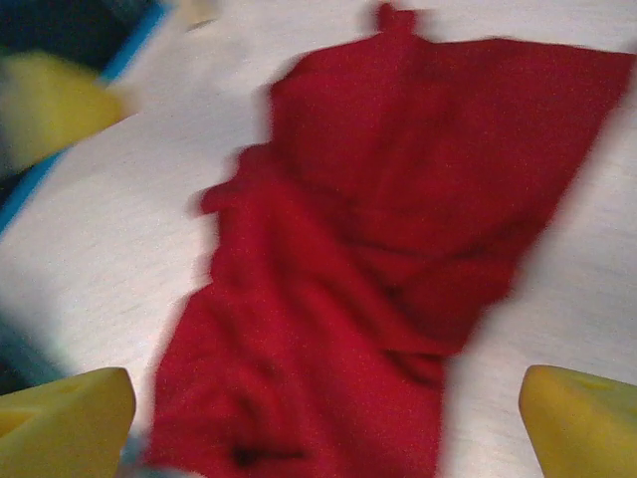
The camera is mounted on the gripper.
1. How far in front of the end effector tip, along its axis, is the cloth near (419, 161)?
27.2 cm
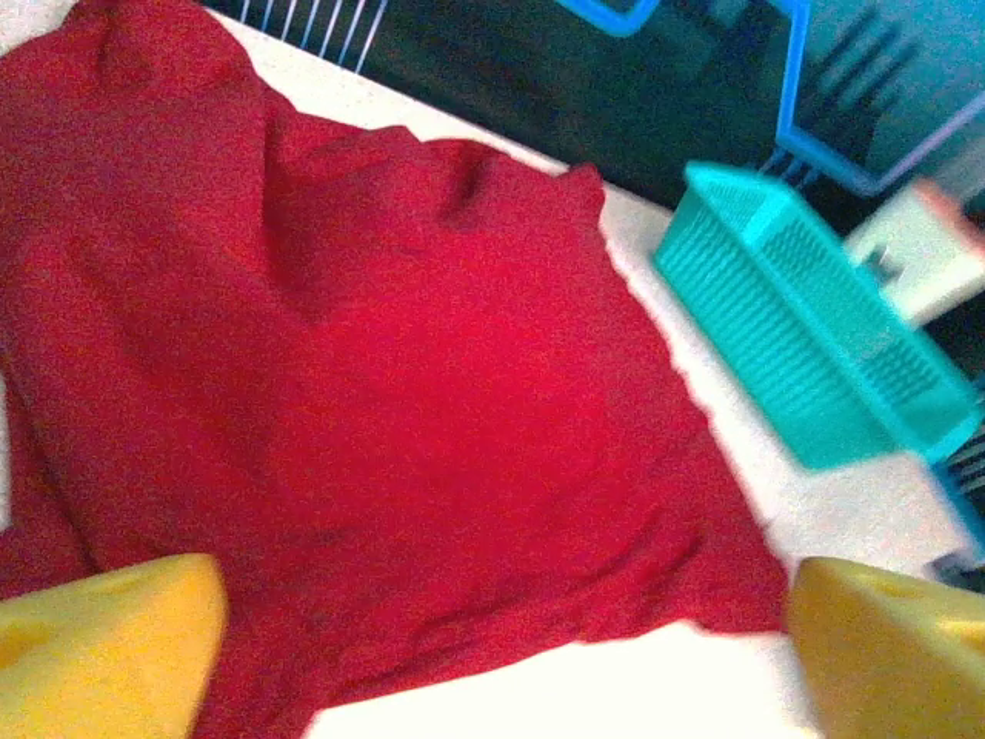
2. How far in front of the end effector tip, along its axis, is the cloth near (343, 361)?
23.0 cm
